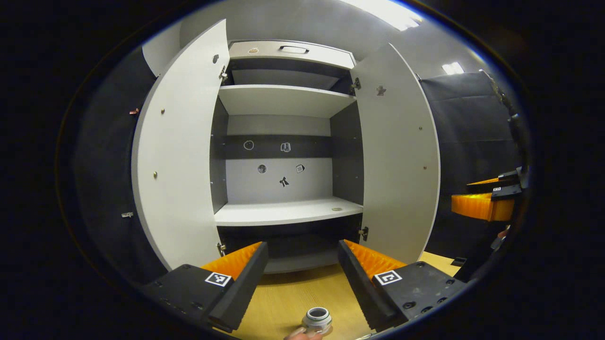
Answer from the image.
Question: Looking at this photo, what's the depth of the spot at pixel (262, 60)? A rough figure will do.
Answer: It's roughly 40 centimeters from the lens.

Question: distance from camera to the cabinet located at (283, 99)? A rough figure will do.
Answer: Depth: 50 centimeters.

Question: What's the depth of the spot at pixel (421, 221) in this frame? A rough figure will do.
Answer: I'd estimate 25 centimeters.

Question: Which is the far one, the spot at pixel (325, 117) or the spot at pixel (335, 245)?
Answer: the spot at pixel (325, 117)

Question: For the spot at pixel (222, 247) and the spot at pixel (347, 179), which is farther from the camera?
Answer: The spot at pixel (347, 179) is more distant.

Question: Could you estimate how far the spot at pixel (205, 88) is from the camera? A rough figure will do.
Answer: About 25 centimeters.

